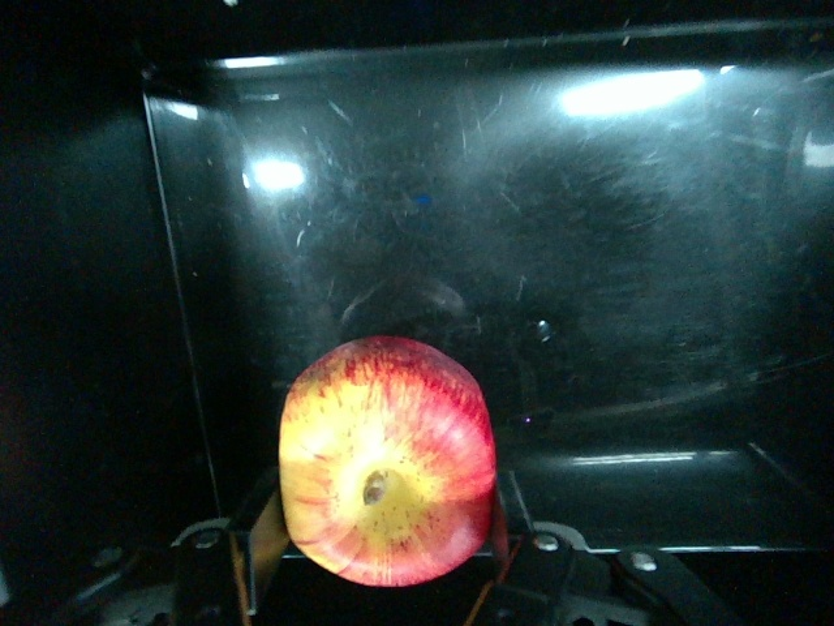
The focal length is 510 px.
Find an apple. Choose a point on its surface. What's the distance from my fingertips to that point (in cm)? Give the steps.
Where the fingertips would meet: at (389, 509), depth: about 16.4 cm
Apple: at (387, 459), depth: about 13.4 cm
Ahead = object depth - fingertip depth = 13.4 - 16.4 = -3.0 cm
Right of the fingertips: about 0.1 cm
Down from the fingertips: about -2.5 cm
Straight-line distance = sqrt(ahead^2 + right^2 + down^2) = sqrt((-3.0)^2 + 0.1^2 + (-2.5)^2) = 3.9 cm
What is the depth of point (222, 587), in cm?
9.1
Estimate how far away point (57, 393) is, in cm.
14.4
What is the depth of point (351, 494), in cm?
13.4
